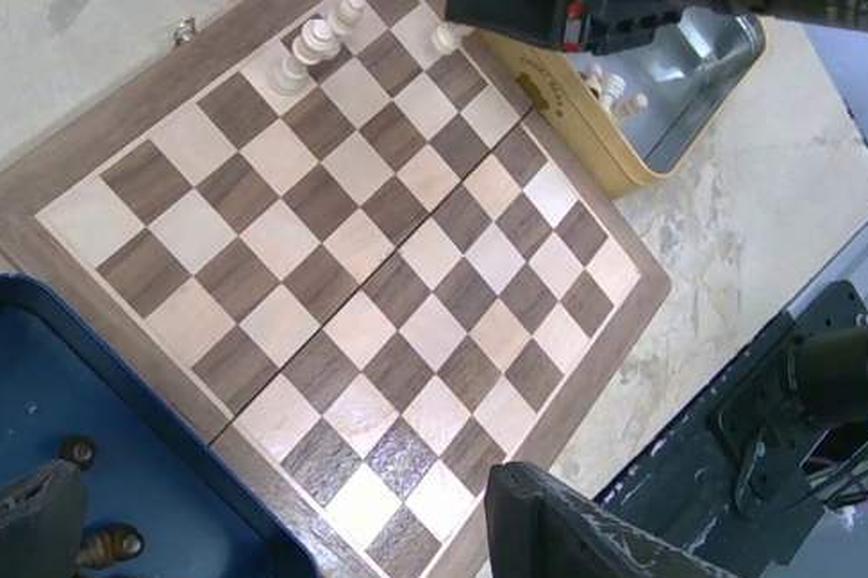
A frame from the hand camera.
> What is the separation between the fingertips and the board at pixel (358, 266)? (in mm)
approx. 246 mm
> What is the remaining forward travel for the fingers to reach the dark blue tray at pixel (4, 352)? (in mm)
approx. 137 mm
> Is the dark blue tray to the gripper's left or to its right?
left
